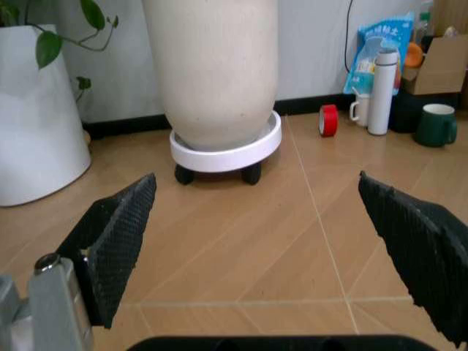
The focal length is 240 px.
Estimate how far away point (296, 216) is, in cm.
62.8
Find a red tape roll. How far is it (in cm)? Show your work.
Pixel: (328, 120)
Endpoints: (319, 121), (338, 121)
Apparent size = 338 - 319 = 19 px
Actual size ≈ 6.9 cm
Distance = focal length × actual size / apparent size = 240 × 6.9 / 19 = 87.2 cm
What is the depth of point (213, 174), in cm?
83.5
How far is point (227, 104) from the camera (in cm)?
63.8
